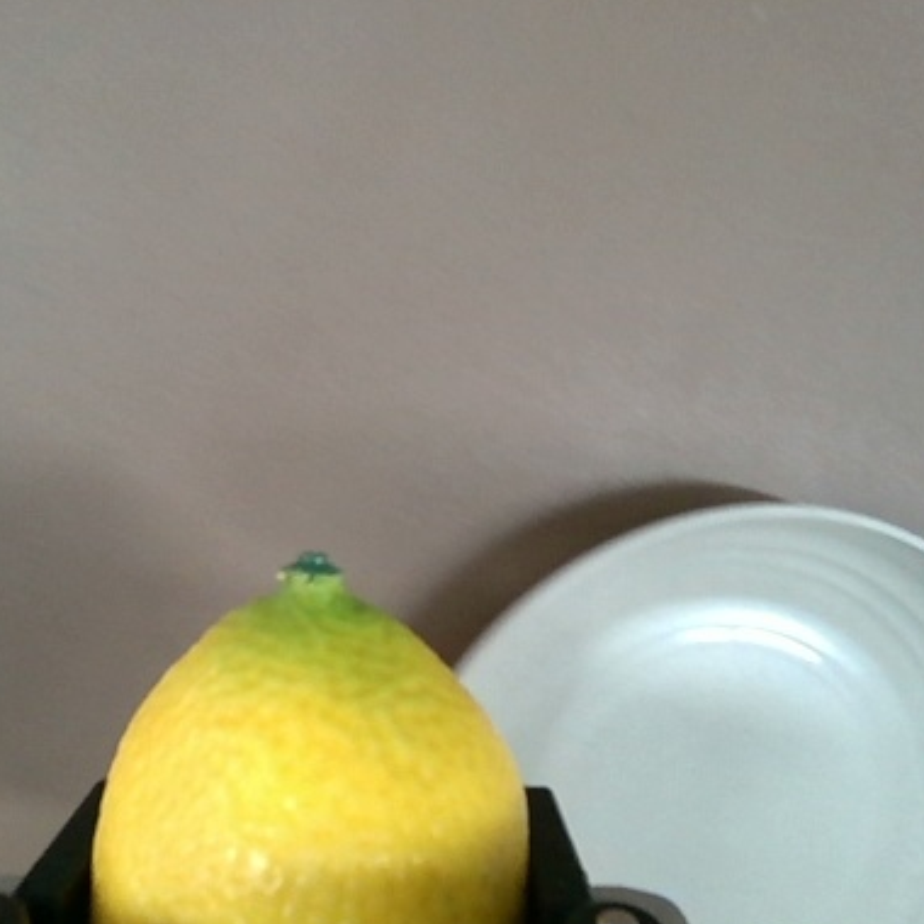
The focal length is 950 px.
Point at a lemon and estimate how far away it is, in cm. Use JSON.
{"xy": [312, 830], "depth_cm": 10.6}
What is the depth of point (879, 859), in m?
0.269
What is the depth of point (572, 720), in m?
0.246
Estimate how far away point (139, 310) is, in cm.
22.6
